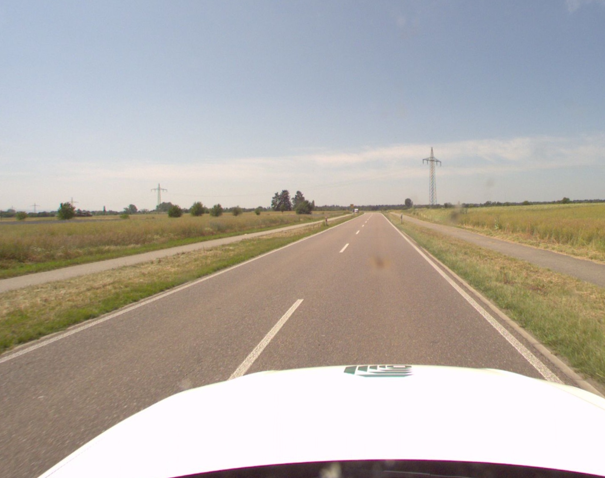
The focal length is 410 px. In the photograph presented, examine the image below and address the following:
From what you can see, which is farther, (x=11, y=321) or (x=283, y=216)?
(x=283, y=216)

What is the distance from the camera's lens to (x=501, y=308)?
6036 millimetres

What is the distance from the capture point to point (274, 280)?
31.1 ft

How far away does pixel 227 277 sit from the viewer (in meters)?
10.3

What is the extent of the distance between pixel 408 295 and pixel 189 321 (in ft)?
11.5

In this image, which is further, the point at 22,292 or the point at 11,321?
the point at 22,292

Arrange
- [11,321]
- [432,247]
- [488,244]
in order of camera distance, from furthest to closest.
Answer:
1. [488,244]
2. [432,247]
3. [11,321]

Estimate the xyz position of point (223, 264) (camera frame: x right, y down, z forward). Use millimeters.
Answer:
(-2168, 696, 12648)

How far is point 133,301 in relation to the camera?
815cm

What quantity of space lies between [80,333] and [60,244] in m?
15.2

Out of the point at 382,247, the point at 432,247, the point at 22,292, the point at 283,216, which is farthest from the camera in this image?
the point at 283,216

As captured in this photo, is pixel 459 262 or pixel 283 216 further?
pixel 283 216

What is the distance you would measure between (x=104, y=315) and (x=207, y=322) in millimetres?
1955

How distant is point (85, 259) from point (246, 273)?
9.99 metres

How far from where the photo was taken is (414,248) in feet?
51.5

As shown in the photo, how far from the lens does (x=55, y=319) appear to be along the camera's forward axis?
6.76 meters

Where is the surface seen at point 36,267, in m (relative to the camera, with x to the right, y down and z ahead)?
(-8.73, 0.87, 15.82)

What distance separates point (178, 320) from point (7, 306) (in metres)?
4.24

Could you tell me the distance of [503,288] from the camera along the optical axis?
272 inches

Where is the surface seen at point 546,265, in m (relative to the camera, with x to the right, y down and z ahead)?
(7.60, 0.83, 11.89)

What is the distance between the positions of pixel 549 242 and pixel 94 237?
73.9ft

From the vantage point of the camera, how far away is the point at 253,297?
7.82 m

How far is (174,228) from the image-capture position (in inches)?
1136
